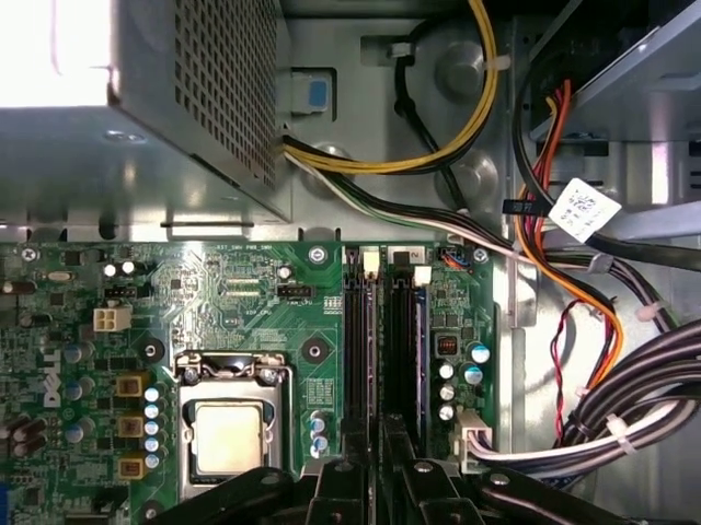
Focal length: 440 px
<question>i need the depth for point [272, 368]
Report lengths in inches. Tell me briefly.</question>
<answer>From where the picture was taken, point [272, 368] is about 7.6 inches away.</answer>
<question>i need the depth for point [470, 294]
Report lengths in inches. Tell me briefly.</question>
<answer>From where the picture was taken, point [470, 294] is about 7.7 inches away.</answer>
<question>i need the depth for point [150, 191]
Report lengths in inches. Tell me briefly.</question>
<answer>From where the picture was taken, point [150, 191] is about 4.7 inches away.</answer>
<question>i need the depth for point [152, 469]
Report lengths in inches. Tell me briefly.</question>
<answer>From where the picture was taken, point [152, 469] is about 7.6 inches away.</answer>
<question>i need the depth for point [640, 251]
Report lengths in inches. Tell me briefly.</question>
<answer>From where the picture was taken, point [640, 251] is about 4.7 inches away.</answer>
